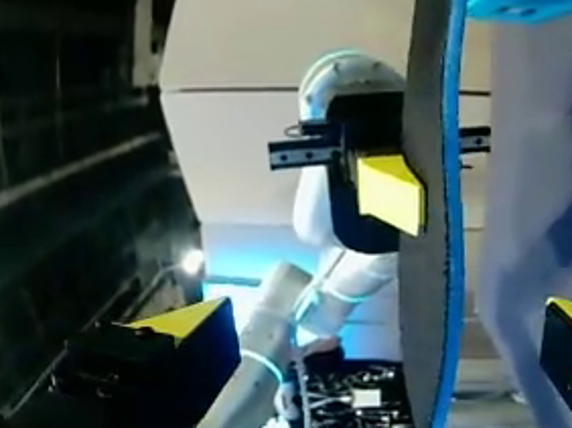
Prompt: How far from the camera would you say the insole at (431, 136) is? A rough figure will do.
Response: about 14 cm

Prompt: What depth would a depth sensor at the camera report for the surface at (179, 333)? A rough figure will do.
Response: about 10 cm

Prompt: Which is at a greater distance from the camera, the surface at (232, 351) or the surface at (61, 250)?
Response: the surface at (61, 250)

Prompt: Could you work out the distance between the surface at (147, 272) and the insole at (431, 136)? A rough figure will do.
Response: about 591 cm

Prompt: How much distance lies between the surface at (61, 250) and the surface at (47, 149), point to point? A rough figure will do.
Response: about 107 cm

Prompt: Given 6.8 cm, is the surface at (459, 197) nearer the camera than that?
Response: nope

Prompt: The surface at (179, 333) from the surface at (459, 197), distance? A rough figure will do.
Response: about 9 cm

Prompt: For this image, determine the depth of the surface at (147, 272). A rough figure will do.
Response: about 564 cm

